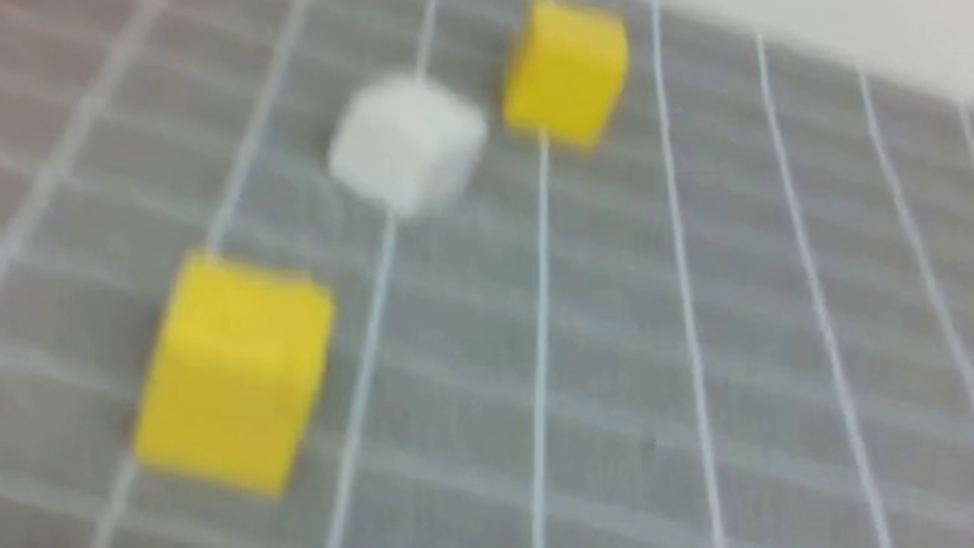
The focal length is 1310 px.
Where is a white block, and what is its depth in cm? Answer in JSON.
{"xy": [409, 140], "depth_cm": 38.4}
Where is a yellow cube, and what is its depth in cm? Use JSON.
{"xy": [231, 390], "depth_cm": 27.8}
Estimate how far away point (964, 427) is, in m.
0.406
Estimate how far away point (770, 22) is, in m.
0.596
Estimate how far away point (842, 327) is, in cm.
42.9
